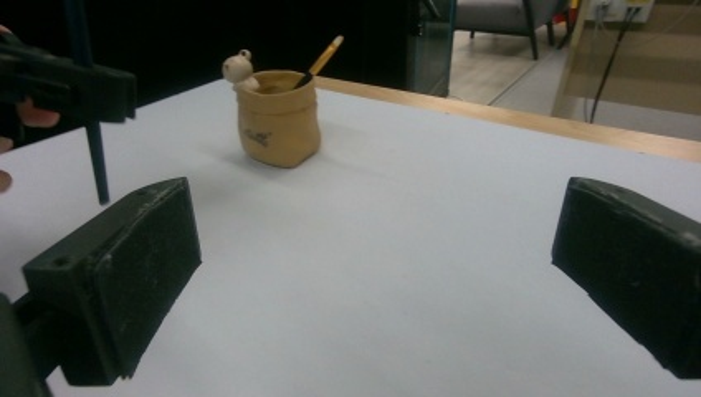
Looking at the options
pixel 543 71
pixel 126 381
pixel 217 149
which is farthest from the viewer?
pixel 543 71

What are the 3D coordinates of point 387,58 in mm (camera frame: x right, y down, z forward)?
(156, -579, 1490)

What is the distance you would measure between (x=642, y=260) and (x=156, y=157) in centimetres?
43.2

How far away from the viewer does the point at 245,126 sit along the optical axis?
353 millimetres

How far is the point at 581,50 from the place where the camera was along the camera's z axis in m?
1.281

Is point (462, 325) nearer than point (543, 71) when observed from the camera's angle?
Yes

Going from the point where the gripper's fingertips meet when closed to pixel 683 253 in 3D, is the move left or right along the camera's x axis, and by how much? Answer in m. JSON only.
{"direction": "right", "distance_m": 0.046}

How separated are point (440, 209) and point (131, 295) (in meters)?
0.257

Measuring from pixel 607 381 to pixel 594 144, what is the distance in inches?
10.48

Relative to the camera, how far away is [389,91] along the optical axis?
1.913 feet

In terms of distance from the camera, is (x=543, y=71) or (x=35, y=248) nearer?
(x=35, y=248)

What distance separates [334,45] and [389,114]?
0.149m

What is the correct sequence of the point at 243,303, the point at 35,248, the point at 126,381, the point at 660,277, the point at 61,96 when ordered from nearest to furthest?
the point at 660,277 < the point at 61,96 < the point at 126,381 < the point at 243,303 < the point at 35,248

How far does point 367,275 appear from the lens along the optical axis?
241 mm

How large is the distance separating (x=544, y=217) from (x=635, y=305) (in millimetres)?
232

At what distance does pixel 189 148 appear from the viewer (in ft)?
1.350

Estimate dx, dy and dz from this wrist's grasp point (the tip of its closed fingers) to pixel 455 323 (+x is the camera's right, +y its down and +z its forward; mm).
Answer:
(52, 66, 95)

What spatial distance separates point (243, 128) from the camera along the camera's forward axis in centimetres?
35.5

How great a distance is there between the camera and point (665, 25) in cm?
112.3

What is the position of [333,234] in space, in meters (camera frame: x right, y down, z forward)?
(-0.013, 0.028, 0.277)

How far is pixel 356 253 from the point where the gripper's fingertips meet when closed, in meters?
0.149

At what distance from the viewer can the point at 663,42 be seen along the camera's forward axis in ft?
3.750

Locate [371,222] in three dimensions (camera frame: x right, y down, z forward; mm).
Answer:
(17, 19, 285)

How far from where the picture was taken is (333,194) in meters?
0.320

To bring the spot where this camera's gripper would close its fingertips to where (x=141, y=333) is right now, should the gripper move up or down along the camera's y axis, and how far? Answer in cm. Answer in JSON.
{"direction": "down", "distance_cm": 1.8}

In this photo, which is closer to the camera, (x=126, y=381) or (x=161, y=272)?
(x=161, y=272)

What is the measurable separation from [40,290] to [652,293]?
0.100 metres
